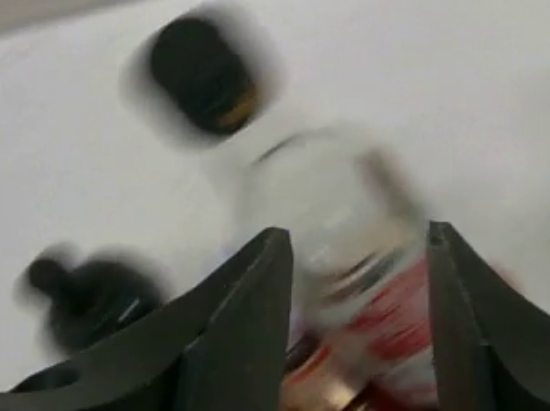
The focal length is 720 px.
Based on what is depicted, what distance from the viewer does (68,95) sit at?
0.646 meters

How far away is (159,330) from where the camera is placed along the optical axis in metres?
0.095

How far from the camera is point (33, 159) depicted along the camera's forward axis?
0.622 metres

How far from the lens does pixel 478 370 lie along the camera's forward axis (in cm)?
7.6

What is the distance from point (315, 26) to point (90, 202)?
21.6 cm

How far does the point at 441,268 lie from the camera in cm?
11.5

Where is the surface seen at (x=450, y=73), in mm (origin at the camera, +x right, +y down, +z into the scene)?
(118, -89, 467)

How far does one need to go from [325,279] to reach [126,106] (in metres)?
0.395

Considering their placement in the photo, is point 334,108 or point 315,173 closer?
point 315,173

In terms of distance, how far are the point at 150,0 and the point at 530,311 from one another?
2.060ft

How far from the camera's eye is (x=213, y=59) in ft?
0.624

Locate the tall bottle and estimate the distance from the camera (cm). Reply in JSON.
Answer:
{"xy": [334, 224], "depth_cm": 24.1}

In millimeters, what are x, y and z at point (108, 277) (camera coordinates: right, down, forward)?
(-73, 32, 339)

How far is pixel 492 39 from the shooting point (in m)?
0.464

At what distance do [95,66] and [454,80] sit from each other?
33.6 cm

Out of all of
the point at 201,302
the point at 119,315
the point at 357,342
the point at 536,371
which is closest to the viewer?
the point at 536,371

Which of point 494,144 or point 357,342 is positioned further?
point 494,144

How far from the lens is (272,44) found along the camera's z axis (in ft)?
1.842
